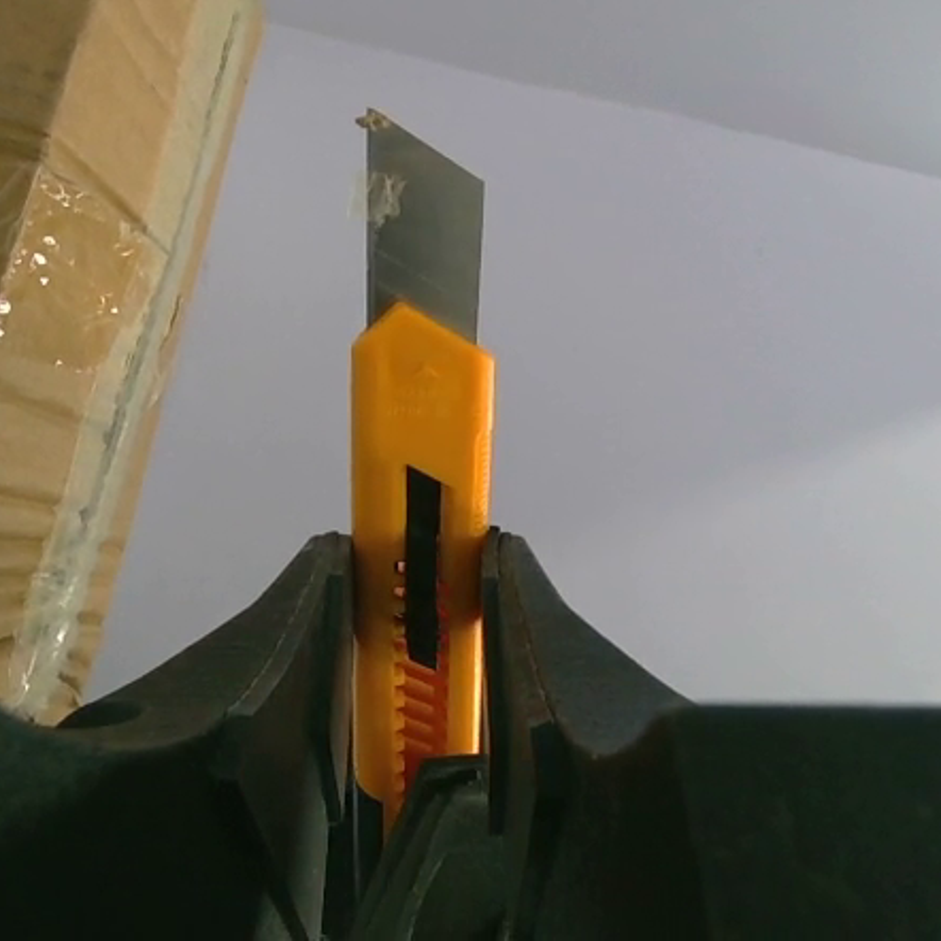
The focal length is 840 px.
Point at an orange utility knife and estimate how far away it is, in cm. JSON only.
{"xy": [424, 454], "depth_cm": 13.3}
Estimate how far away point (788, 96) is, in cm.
78.5
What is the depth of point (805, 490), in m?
0.82
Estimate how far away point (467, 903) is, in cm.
15.5
